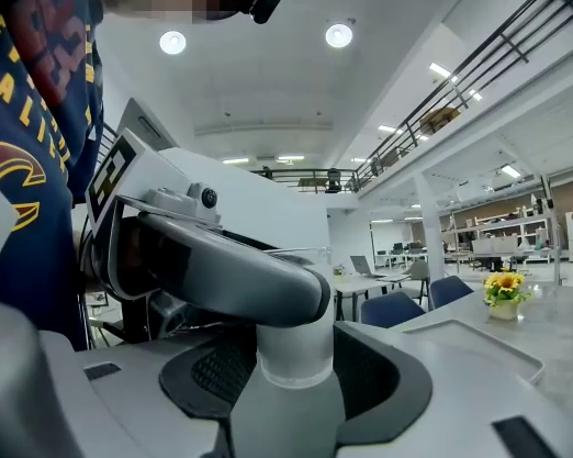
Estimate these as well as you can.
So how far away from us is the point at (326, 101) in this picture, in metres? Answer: 4.31 m.
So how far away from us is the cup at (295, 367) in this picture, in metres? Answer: 0.09 m.
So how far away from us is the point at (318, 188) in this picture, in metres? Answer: 5.08 m.
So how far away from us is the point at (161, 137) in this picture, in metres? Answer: 4.19 m.
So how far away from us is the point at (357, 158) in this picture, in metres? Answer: 5.83 m.
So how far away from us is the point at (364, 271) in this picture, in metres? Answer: 1.61 m.
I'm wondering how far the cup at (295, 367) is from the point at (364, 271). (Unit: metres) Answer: 1.77 m.
